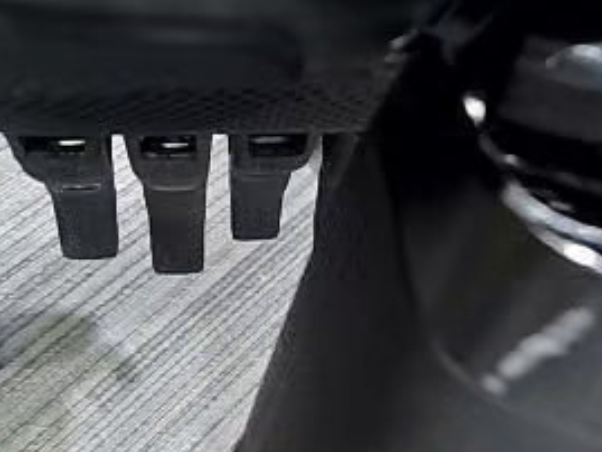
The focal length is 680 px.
<question>Guess how far the point at 148,334 is from the lens. (Unit: cm)</question>
<answer>59.9 centimetres</answer>
<question>What is the true 3D distance from the point at 43,303 to the point at 439,274 in cm?</question>
<answer>54.8 centimetres</answer>
<question>Say whether the point at 271,428 sits closer to the lens than the point at 101,300 does. (Y/N)</question>
<answer>Y</answer>
